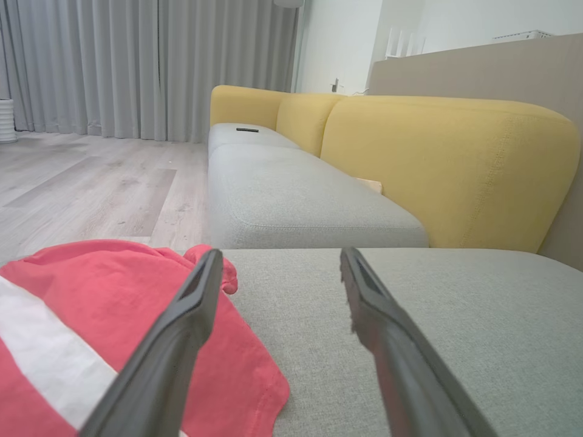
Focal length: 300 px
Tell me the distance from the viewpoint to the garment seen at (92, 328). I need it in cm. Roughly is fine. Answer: 18 cm
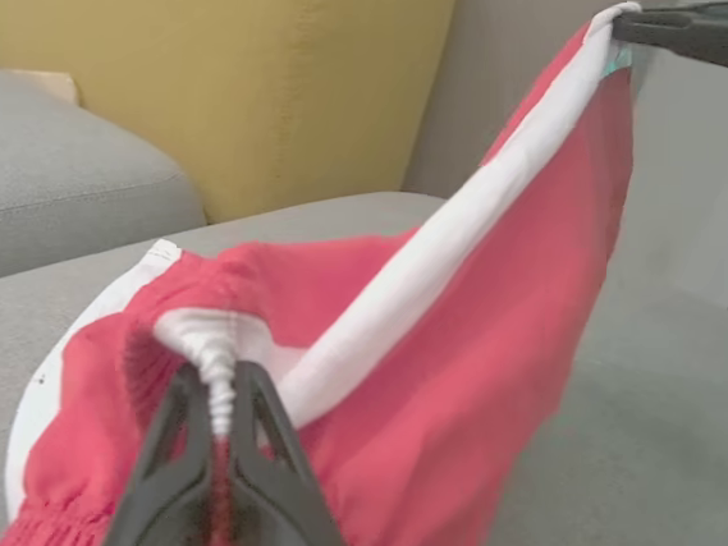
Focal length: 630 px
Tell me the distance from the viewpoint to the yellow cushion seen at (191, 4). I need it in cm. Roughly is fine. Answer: 72 cm
